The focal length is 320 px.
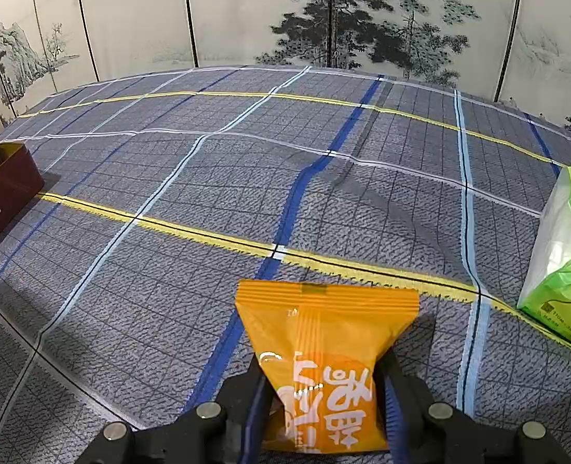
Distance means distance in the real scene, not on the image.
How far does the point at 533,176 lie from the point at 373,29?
698mm

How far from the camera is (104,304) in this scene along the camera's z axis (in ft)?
0.492

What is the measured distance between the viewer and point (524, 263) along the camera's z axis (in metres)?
0.147

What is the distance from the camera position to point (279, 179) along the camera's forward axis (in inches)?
8.20

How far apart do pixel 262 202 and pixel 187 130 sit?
0.150 m

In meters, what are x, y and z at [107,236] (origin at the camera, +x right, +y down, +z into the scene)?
(-0.119, 0.000, 0.190)

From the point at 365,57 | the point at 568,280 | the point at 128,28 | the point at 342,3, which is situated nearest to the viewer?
the point at 568,280

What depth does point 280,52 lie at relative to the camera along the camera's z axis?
0.850 meters

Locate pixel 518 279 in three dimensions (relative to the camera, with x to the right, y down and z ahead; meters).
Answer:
(0.127, 0.023, 0.140)

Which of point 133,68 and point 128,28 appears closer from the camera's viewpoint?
point 128,28

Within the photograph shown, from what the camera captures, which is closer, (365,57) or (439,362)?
(439,362)

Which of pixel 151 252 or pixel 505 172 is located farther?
pixel 505 172

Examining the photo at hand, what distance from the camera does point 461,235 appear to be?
16.6cm

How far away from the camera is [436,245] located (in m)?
0.158

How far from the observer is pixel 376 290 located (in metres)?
0.113

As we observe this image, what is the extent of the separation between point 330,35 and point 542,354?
0.886 metres

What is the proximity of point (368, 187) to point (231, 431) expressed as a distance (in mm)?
169

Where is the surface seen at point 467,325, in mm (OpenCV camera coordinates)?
(78, 39, 117)

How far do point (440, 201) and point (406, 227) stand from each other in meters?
0.042

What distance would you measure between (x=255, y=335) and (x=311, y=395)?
2.8 cm

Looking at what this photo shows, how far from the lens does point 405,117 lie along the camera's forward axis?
0.282 meters

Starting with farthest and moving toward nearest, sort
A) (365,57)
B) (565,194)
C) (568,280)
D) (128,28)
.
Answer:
(128,28) → (365,57) → (565,194) → (568,280)

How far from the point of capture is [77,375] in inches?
4.75
